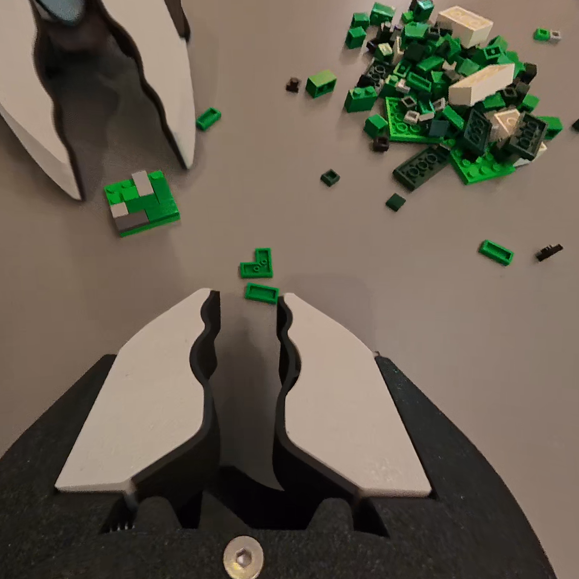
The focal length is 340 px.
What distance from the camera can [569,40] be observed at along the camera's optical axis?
0.30m

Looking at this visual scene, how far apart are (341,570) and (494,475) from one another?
0.124 ft

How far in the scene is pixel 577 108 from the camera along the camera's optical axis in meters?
0.27

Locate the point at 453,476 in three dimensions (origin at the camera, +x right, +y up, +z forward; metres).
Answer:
(0.030, -0.036, 0.066)

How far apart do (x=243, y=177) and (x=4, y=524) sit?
0.605ft

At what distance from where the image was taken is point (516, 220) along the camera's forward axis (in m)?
0.22

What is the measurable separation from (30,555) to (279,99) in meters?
0.25

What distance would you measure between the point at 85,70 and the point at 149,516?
26.4 centimetres

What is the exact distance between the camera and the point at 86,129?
198 mm

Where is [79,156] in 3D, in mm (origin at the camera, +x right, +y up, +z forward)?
(-121, 74, 189)

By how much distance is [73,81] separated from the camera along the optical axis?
21.2 centimetres

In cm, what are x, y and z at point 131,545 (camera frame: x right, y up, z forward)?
(-2.3, -3.8, 4.4)

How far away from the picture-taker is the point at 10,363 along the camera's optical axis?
136mm

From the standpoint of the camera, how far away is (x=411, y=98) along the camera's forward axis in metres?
0.23

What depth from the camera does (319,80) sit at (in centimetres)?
23.0

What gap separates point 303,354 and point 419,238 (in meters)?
0.13

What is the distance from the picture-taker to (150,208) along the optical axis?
175mm
